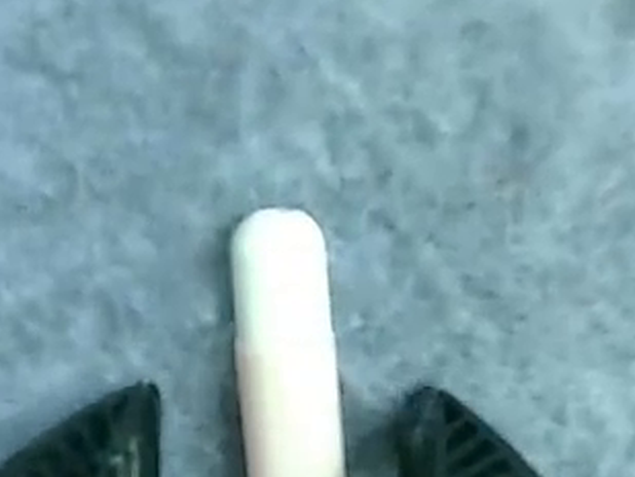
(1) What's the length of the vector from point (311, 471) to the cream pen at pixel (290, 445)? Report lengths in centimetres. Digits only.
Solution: 0.5
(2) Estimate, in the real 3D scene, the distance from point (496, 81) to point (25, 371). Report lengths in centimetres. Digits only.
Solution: 7.5
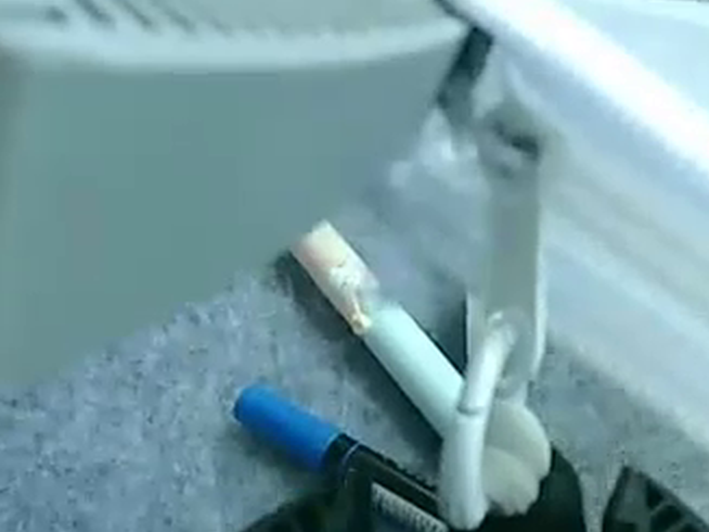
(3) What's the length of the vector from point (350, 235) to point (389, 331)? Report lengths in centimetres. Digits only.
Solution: 4.1
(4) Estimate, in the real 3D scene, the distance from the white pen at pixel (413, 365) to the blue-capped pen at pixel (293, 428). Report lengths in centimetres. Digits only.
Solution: 3.0
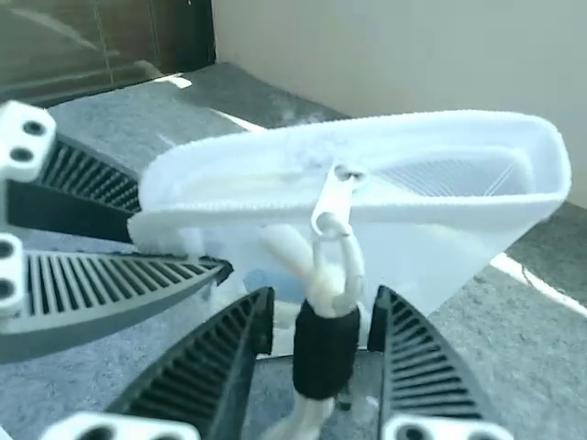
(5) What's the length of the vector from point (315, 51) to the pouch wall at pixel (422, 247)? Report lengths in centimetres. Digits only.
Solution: 54.7
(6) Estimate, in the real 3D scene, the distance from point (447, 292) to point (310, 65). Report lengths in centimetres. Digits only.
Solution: 54.1
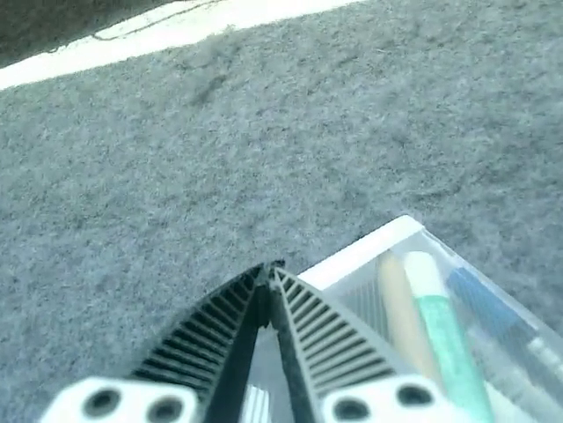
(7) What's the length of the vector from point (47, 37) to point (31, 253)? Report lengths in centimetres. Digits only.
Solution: 22.2
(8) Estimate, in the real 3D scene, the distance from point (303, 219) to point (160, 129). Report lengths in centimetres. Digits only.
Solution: 12.5
